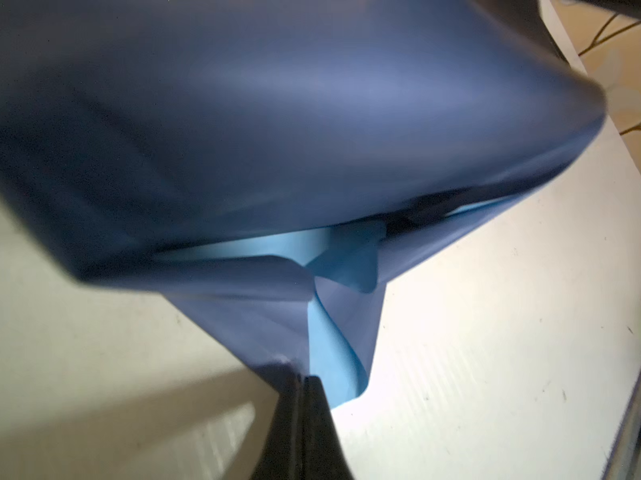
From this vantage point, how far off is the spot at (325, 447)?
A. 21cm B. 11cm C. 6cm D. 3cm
C. 6cm

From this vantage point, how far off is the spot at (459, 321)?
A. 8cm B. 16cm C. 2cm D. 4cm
B. 16cm

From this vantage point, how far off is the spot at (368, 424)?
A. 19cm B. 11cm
B. 11cm

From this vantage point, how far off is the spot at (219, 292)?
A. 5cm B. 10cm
B. 10cm

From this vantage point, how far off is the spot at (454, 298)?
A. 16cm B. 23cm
A. 16cm

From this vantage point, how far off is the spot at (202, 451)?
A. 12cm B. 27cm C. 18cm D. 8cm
D. 8cm

